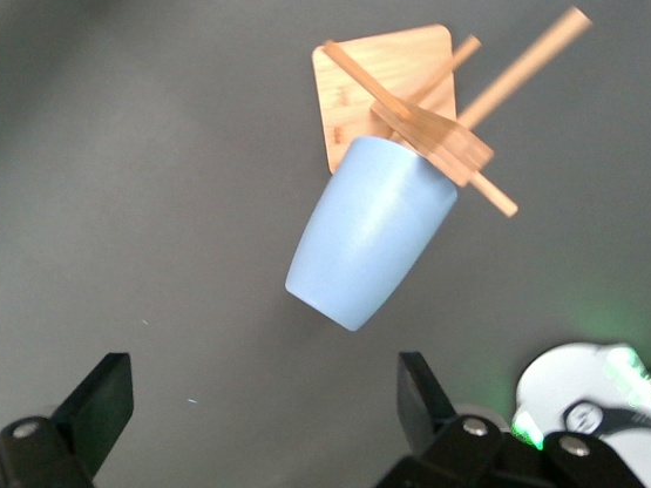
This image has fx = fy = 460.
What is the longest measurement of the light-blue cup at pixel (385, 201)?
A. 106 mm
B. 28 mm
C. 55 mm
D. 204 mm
A. 106 mm
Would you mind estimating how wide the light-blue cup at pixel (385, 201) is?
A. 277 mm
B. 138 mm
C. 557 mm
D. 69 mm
D. 69 mm
